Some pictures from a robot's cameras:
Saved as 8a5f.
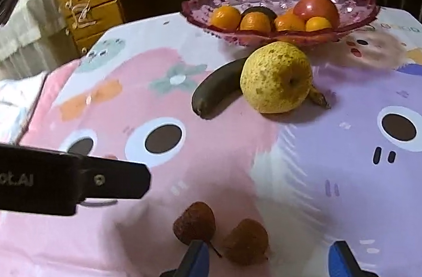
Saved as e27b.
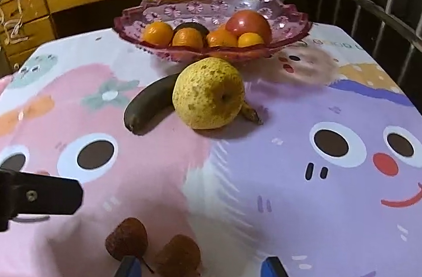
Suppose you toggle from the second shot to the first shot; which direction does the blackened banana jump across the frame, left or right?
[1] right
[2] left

1

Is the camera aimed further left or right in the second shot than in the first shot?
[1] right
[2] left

1

